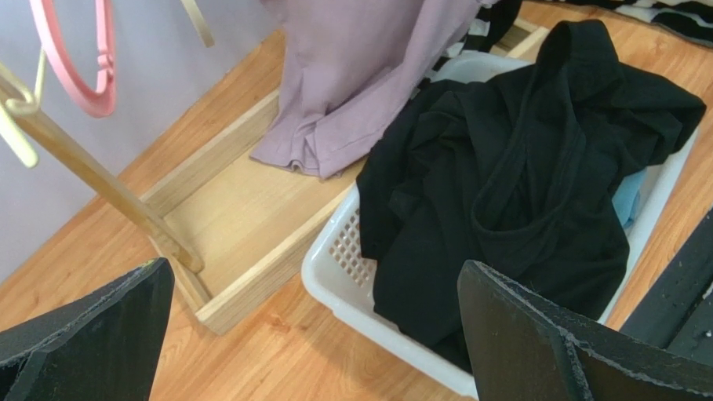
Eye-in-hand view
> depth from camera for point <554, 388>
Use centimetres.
9.1
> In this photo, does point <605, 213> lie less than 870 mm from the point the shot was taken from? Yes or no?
Yes
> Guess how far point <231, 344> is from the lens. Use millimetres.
605
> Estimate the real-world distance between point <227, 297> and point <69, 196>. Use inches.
14.9
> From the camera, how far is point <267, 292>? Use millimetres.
619
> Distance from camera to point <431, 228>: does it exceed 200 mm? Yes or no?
Yes
